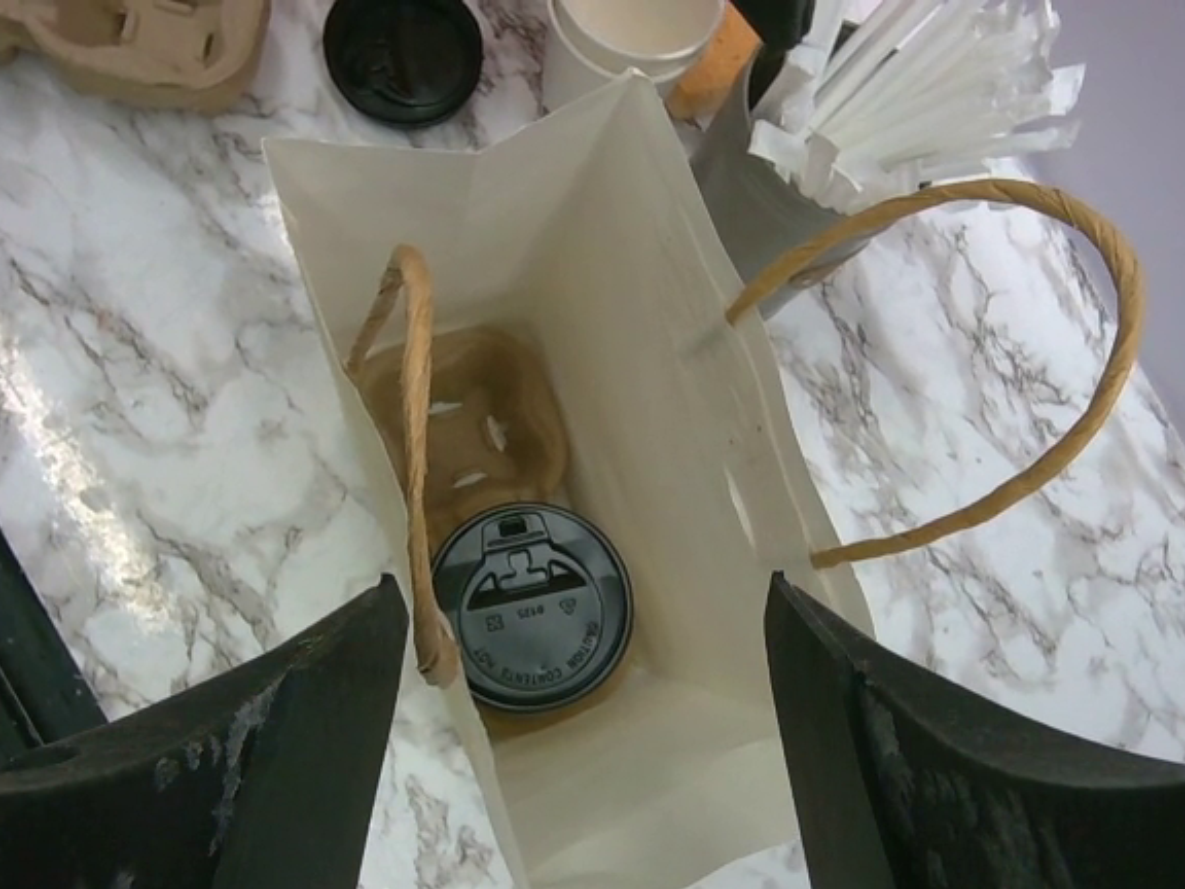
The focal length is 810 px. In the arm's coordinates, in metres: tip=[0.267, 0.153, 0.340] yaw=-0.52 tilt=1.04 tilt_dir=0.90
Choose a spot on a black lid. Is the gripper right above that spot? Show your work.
Black lid: pixel (531, 585)
Going straight down, the gripper lands at: (489, 614)
Offset right in the picture ~ 0.017 m
Offset up in the picture ~ 0.012 m
Picture right, in the arm's axes = (cos(yaw), sin(yaw)) = (cos(-0.52), sin(-0.52)) = (0.868, -0.497)
Picture up, in the arm's axes = (-sin(yaw), cos(yaw)) = (0.497, 0.868)
Move = offset right * picture right + offset up * picture up = 0.017 * (0.868, -0.497) + 0.012 * (0.497, 0.868) = (0.021, 0.002) m
Goal = tip + move = (0.267, 0.153) + (0.021, 0.002) = (0.288, 0.155) m
Length of the move = sqrt(0.021**2 + 0.002**2) = 0.021 m
Lined up (within 0.02 m)? 0.021 >= 0.02, so no
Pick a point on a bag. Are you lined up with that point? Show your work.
Bag: pixel (566, 235)
Going straight down, the gripper lands at: (489, 614)
Offset right in the picture ~ 0.023 m
Offset up in the picture ~ 0.145 m
Picture right, in the arm's axes = (cos(yaw), sin(yaw)) = (cos(-0.52), sin(-0.52)) = (0.868, -0.497)
Picture up, in the arm's axes = (-sin(yaw), cos(yaw)) = (0.497, 0.868)
Move = offset right * picture right + offset up * picture up = 0.023 * (0.868, -0.497) + 0.145 * (0.497, 0.868) = (0.092, 0.114) m
Goal = tip + move = (0.267, 0.153) + (0.092, 0.114) = (0.359, 0.267) m
Length of the move = sqrt(0.092**2 + 0.114**2) = 0.146 m
Lined up (within 0.02 m)? 0.146 >= 0.02, so no
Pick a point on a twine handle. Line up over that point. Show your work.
Twine handle: pixel (1048, 200)
Going straight down, the gripper lands at: (489, 614)
Offset right in the picture ~ 0.093 m
Offset up in the picture ~ 0.081 m
Picture right, in the arm's axes = (cos(yaw), sin(yaw)) = (cos(-0.52), sin(-0.52)) = (0.868, -0.497)
Picture up, in the arm's axes = (-sin(yaw), cos(yaw)) = (0.497, 0.868)
Move = offset right * picture right + offset up * picture up = 0.093 * (0.868, -0.497) + 0.081 * (0.497, 0.868) = (0.121, 0.024) m
Goal = tip + move = (0.267, 0.153) + (0.121, 0.024) = (0.388, 0.177) m
Length of the move = sqrt(0.121**2 + 0.024**2) = 0.123 m
Already lined up (within 0.02 m)? 0.123 >= 0.02, so no
